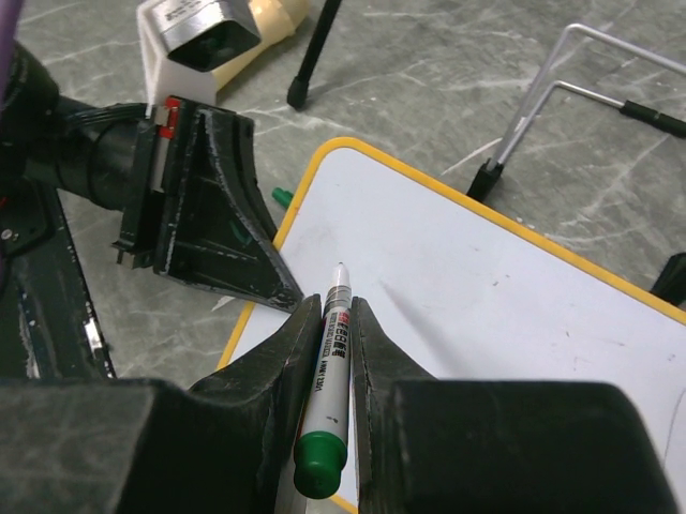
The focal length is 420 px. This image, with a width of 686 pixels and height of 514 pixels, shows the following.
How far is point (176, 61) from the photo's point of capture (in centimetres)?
21.6

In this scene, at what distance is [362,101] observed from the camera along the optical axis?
0.396m

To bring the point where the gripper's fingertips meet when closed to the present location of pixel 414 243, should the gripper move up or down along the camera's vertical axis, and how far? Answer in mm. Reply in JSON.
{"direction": "up", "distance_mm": 25}

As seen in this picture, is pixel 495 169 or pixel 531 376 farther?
pixel 495 169

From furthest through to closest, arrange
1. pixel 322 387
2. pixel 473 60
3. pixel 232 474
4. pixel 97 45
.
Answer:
pixel 97 45
pixel 473 60
pixel 322 387
pixel 232 474

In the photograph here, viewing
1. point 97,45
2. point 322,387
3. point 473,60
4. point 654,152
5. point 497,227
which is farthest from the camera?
point 97,45

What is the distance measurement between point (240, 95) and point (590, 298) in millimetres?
362

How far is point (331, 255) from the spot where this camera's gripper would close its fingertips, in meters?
0.097

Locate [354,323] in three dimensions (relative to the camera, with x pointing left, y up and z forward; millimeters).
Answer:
(-1, -19, 118)

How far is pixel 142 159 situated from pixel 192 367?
0.652ft

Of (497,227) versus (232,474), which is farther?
(497,227)

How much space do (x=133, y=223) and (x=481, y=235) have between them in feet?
0.617

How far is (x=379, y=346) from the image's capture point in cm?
9.9

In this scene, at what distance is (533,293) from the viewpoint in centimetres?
22.9

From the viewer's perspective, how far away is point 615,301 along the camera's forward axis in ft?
0.725

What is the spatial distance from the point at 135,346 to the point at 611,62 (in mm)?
483

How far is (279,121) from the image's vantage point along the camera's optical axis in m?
0.406

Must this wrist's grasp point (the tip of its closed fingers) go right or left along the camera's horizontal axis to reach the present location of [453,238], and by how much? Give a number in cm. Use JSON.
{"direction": "right", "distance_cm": 6.1}

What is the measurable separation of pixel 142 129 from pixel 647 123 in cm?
37.4

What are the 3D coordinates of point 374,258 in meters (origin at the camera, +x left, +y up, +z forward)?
(-0.013, -0.002, 0.240)

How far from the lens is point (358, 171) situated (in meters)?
0.231

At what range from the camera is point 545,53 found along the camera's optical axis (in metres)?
0.375

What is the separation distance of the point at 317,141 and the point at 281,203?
69mm

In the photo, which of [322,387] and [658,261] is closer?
[322,387]

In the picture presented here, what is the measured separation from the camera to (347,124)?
1.285ft

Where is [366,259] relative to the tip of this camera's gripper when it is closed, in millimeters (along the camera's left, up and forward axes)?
(-14, 16, 92)

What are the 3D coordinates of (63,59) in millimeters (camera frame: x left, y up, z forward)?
(335, 228, 486)
